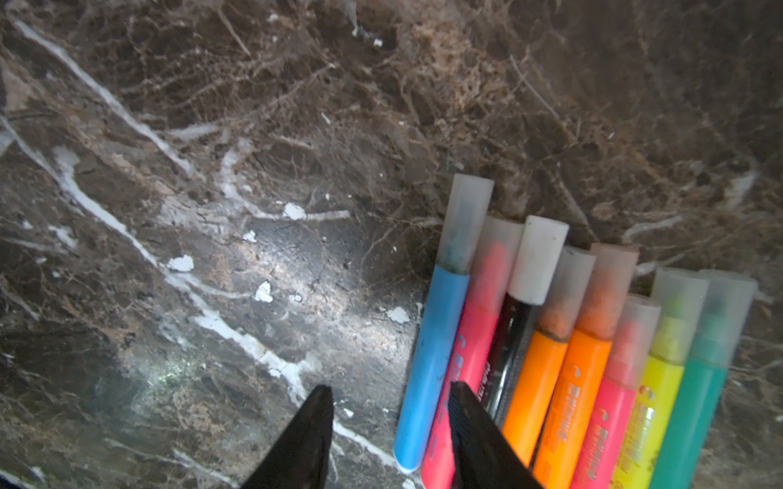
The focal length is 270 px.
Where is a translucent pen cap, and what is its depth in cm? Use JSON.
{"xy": [471, 189], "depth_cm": 11.1}
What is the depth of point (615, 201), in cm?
11.4
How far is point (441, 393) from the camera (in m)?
0.128
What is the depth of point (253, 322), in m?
0.131
